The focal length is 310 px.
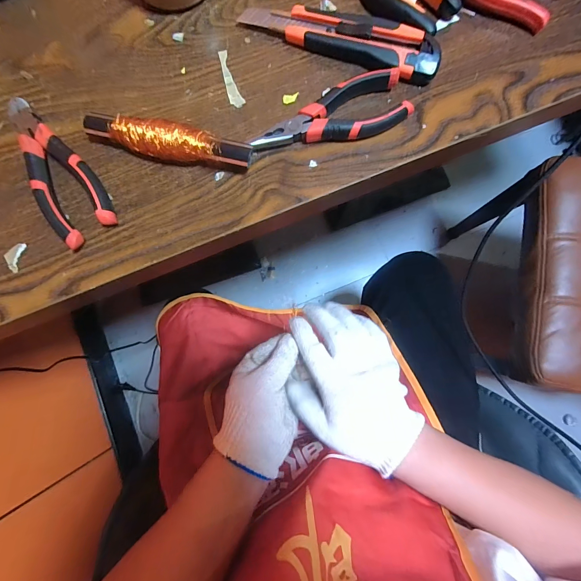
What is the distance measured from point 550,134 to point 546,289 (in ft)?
2.678

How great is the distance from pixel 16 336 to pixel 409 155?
86.7 cm

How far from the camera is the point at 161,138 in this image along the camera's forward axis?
0.262 metres

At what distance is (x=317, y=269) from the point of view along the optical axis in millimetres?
1016

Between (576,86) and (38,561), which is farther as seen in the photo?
(38,561)

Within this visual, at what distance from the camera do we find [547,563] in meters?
0.265

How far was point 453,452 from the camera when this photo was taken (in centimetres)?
32.2

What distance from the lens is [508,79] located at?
11.17 inches

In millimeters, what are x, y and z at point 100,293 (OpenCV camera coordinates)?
(-614, 9, 994)

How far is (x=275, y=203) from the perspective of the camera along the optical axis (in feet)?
0.919

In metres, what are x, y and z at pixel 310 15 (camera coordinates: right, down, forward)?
(0.018, -0.253, 0.282)

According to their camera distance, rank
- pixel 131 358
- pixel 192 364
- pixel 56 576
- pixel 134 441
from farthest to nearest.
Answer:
1. pixel 131 358
2. pixel 134 441
3. pixel 56 576
4. pixel 192 364

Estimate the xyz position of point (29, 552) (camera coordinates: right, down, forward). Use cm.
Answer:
(-50.5, 50.7, 60.0)

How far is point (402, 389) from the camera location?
34.8 cm

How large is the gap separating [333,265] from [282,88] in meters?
0.747

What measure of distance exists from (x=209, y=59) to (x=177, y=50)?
0.034 meters

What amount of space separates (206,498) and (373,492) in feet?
0.515

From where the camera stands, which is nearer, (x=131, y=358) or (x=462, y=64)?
(x=462, y=64)

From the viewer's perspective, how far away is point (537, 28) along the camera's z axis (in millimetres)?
282

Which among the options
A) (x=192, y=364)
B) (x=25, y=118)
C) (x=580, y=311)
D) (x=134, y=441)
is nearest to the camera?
(x=25, y=118)

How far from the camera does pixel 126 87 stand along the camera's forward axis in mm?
294

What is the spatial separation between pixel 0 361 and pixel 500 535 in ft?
2.927

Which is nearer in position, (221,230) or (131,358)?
(221,230)
